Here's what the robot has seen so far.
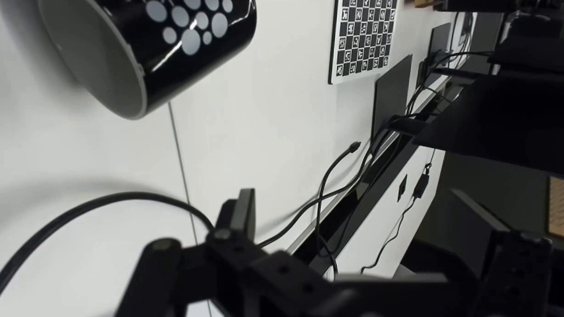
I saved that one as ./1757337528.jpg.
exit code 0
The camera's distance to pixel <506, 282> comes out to 0.088 m.
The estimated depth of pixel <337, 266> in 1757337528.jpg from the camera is 0.757 m.
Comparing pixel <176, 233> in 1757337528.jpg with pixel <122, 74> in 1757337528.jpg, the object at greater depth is pixel <176, 233> in 1757337528.jpg.
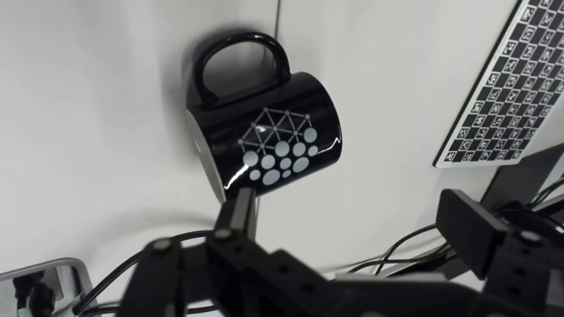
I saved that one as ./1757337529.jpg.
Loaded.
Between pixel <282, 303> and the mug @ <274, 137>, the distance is 0.156 m.
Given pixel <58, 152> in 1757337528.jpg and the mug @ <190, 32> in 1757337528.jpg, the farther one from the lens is pixel <58, 152> in 1757337528.jpg.
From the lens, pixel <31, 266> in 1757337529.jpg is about 0.291 m away.
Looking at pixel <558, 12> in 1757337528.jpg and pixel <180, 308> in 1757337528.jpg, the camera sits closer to pixel <180, 308> in 1757337528.jpg.
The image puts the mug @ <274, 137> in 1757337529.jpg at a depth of 0.233 m.
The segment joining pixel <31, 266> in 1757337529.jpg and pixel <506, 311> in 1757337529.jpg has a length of 0.347 m.
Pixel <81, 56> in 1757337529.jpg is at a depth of 0.223 m.
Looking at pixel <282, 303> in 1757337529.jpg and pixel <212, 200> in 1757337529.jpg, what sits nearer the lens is pixel <282, 303> in 1757337529.jpg.
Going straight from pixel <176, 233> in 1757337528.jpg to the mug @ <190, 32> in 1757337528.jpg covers 0.217 m.
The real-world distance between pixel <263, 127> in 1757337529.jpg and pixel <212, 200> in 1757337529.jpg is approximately 0.146 m.
